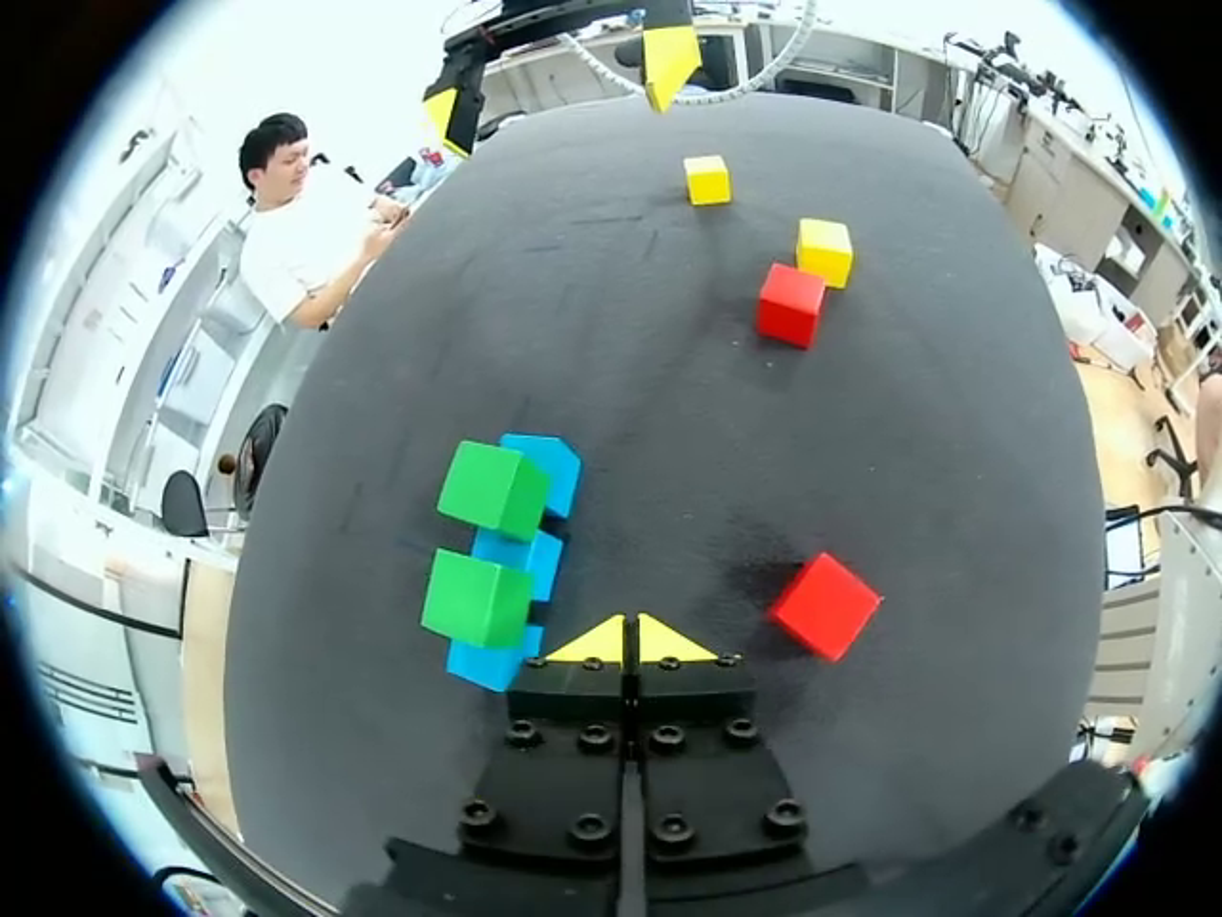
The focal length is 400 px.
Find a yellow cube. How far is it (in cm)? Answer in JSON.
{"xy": [825, 249], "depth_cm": 18.4}
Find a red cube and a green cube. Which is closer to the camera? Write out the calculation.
Red cube: pixel (791, 297), depth ≈ 17.7 cm
Green cube: pixel (493, 488), depth ≈ 14.0 cm
Compare the depths: 14.0 < 17.7
Answer: green cube
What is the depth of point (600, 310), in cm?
23.9
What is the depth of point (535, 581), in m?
0.166
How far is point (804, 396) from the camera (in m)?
0.190
